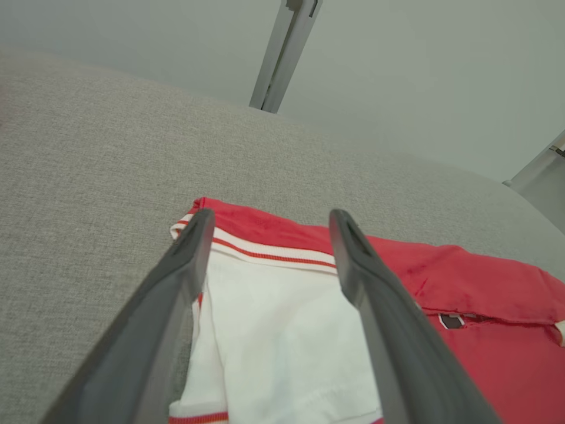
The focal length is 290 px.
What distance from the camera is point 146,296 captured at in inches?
2.63

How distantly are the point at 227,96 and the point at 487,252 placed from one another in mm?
588

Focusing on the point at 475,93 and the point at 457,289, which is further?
the point at 475,93

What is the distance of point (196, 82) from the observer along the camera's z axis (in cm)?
63.4

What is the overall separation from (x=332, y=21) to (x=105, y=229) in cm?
63.7

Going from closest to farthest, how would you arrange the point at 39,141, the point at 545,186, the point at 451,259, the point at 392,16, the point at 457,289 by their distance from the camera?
the point at 39,141 → the point at 457,289 → the point at 451,259 → the point at 392,16 → the point at 545,186

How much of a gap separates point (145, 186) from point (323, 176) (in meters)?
0.19

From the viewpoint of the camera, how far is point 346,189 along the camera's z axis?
326mm

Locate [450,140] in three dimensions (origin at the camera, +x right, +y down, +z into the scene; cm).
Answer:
(52.0, -22.3, 90.6)

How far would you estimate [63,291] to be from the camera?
0.498 ft

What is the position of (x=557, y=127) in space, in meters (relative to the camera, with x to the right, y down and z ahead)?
(0.896, -0.275, 0.942)

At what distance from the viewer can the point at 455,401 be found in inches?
2.11

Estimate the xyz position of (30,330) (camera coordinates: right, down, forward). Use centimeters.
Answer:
(-12.9, 6.1, 13.5)

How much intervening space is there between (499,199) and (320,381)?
0.51 metres

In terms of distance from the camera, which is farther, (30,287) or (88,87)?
(88,87)

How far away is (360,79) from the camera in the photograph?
0.71 meters

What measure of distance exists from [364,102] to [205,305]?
72.7 cm

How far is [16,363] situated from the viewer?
12.6 cm

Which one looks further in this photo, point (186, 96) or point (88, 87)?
point (186, 96)

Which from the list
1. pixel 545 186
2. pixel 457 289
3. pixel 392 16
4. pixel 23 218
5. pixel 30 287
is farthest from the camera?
pixel 545 186

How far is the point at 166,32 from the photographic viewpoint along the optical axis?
54.9 cm

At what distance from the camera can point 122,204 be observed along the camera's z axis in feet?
0.66

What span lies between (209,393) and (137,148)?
0.20 meters
